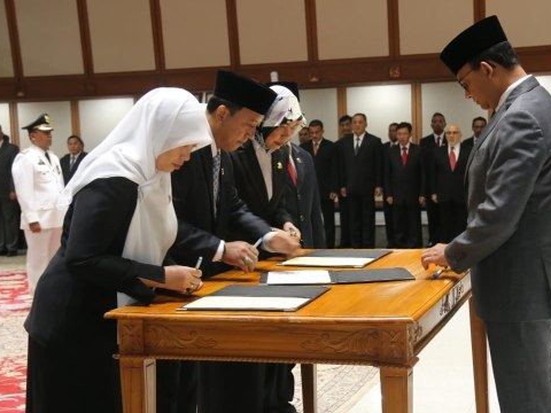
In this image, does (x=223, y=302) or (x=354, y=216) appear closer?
(x=223, y=302)

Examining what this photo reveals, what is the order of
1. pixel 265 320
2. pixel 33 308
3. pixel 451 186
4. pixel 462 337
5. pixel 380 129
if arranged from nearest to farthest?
pixel 265 320 < pixel 33 308 < pixel 462 337 < pixel 451 186 < pixel 380 129

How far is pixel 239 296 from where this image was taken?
226cm

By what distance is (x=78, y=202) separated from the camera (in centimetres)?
218

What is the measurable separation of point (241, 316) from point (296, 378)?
8.77 feet

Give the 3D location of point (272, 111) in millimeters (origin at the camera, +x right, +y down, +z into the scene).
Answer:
(-13, -423, 3480)

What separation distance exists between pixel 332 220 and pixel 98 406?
318 inches

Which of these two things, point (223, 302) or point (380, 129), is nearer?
point (223, 302)

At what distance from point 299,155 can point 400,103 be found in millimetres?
7881

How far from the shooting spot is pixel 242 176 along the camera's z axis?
341 cm

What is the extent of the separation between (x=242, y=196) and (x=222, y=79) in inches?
31.7

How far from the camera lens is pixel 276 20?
12192 millimetres

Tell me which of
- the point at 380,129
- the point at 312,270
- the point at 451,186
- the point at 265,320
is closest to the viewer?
the point at 265,320

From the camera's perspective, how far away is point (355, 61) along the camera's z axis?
39.1 feet

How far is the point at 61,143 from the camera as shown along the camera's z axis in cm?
1349

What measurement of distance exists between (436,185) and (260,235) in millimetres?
6681

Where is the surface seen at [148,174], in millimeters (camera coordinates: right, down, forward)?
(-365, -91, 2251)

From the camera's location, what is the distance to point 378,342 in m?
1.91

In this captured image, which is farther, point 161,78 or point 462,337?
point 161,78

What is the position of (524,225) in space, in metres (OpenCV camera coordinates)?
(0.72, 0.06, 2.25)

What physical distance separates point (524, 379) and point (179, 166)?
1216 mm

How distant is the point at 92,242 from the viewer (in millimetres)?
2152

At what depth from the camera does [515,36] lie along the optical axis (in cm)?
1116
